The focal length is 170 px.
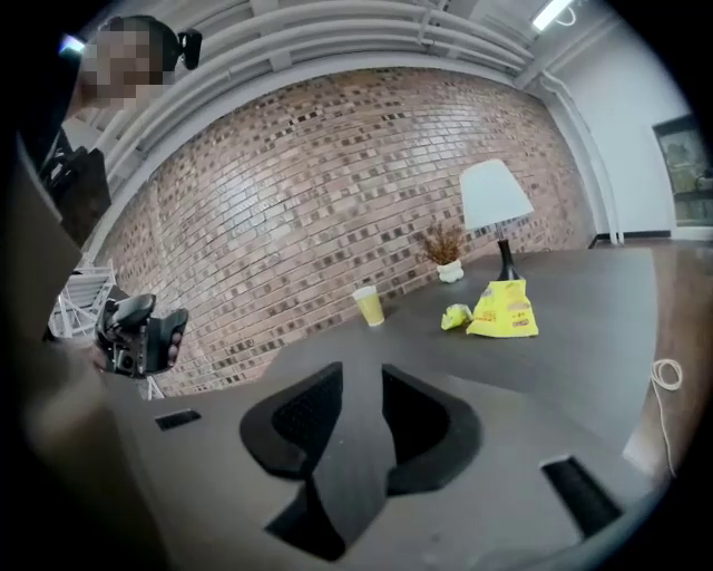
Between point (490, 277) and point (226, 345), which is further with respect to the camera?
point (226, 345)

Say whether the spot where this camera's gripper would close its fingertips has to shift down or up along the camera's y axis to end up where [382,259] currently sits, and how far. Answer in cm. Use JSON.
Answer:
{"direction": "up", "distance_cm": 17.0}

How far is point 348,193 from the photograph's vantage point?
2.670 ft

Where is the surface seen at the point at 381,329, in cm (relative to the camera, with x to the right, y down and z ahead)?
(7.6, 15.4, 52.5)

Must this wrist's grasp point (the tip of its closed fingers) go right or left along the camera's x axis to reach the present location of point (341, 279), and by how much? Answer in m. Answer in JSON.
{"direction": "left", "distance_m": 0.077}

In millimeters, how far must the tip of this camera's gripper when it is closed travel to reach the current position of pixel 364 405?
219

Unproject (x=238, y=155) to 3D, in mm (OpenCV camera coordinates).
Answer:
(-718, -762, 738)

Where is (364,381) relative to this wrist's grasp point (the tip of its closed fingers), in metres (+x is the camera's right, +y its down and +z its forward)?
(0.021, 0.153, 0.208)

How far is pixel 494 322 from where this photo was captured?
273 mm

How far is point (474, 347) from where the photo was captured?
0.270 meters

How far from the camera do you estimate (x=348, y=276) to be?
85.3 cm

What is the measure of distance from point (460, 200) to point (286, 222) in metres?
1.008

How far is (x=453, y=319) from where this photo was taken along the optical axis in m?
0.340

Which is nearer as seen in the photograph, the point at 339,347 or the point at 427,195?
the point at 339,347

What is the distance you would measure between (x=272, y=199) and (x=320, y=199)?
0.863 feet

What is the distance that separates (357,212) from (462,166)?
0.775m

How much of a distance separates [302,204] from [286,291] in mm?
462

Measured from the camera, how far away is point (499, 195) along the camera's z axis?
1.071 ft

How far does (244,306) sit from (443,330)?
953 mm

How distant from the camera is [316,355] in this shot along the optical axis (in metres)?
0.524

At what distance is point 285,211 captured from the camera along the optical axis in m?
0.798

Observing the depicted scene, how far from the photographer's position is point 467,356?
0.847ft

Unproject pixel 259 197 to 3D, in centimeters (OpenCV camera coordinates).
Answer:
(-53.8, -45.6, 77.8)

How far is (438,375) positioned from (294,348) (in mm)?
583
